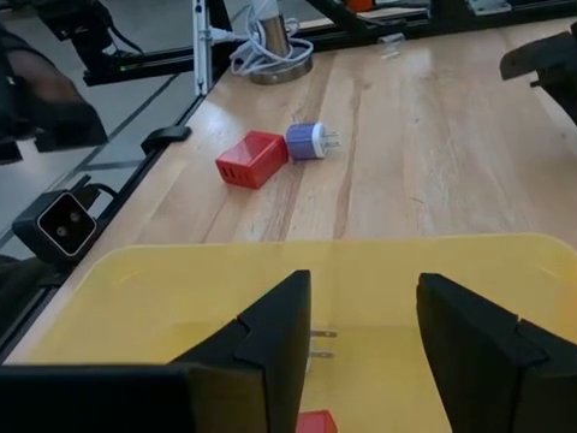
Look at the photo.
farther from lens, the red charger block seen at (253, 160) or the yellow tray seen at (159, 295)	The red charger block
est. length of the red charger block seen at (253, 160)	2.7 in
